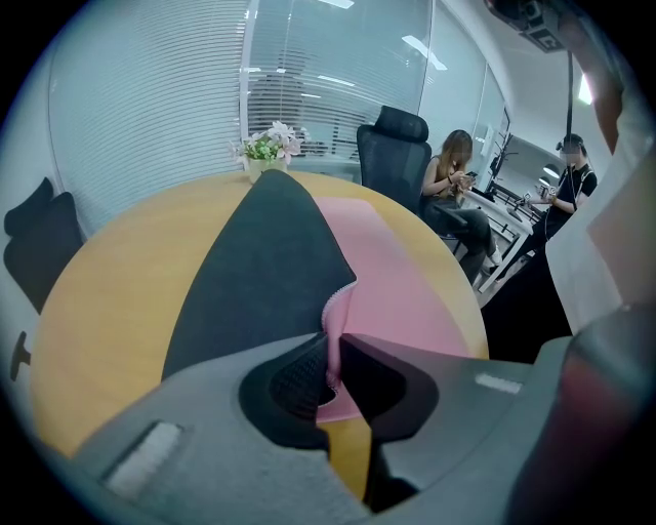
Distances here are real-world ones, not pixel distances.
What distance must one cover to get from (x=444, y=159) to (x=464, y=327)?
4.663ft

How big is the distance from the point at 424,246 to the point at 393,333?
190mm

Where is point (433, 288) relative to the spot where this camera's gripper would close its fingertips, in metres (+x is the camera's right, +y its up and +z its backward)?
(0.123, 0.016, -0.065)

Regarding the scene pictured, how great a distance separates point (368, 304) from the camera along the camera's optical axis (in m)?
0.151

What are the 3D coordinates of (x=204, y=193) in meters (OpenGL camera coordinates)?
(-0.393, 0.208, -0.382)

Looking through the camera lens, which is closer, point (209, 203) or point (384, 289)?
point (384, 289)

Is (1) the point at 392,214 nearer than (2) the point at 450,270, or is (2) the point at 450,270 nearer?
(2) the point at 450,270

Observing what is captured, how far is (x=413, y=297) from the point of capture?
0.528ft

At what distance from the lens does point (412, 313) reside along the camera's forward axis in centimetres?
14.5

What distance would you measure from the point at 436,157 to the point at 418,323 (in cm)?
147.3

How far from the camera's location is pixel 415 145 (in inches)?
30.44

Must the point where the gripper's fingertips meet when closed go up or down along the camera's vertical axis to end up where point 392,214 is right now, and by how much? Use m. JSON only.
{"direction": "up", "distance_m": 0.161}

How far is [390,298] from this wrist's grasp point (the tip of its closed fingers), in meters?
0.075

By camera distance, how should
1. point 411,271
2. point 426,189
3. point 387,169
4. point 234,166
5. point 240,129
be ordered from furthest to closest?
point 426,189, point 387,169, point 234,166, point 240,129, point 411,271

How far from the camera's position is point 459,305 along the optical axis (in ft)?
0.515

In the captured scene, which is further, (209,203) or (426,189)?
(426,189)

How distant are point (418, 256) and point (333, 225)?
0.152 meters

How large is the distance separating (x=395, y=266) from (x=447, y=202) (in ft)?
4.163

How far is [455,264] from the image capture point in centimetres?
22.2

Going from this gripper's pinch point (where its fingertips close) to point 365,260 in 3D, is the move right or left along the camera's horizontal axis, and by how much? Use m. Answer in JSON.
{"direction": "right", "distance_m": 0.038}

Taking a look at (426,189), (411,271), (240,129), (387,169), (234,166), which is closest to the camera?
(411,271)

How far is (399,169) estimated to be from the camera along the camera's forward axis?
845 mm

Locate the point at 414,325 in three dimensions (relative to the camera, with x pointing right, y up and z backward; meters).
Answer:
(0.082, -0.065, -0.134)

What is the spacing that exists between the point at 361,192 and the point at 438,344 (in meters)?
0.465

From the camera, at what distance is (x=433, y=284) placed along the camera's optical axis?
181mm

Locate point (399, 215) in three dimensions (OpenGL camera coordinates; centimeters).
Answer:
(16.5, 10.6, -34.7)

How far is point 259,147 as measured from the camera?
1.113 ft
